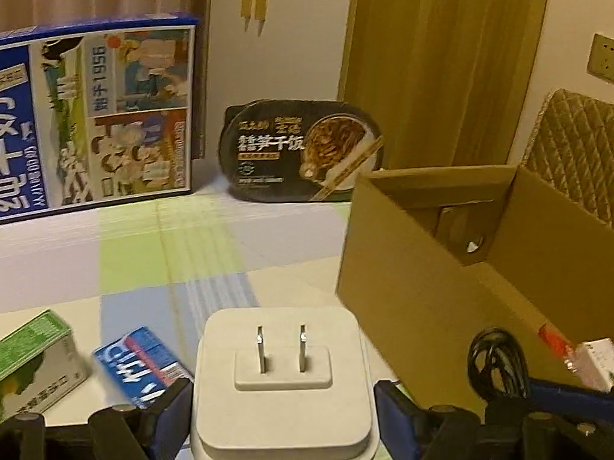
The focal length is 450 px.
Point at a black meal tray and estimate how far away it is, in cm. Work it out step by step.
Pixel: (300, 151)
Edges: (300, 100), (300, 202)
Size in the image = 202 − 100 = 102 px
Real size ≈ 13.1 cm
Depth = focal length × real size ÷ size in the image = 450 × 13.1 ÷ 102 = 57.8 cm
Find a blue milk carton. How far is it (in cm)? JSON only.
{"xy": [79, 118], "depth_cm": 43.9}
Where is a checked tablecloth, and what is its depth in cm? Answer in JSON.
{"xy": [151, 271], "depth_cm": 43.4}
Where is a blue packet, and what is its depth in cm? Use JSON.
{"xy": [142, 369], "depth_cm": 29.6}
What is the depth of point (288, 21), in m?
0.782
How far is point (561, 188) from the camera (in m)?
0.772
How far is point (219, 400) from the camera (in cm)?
13.1
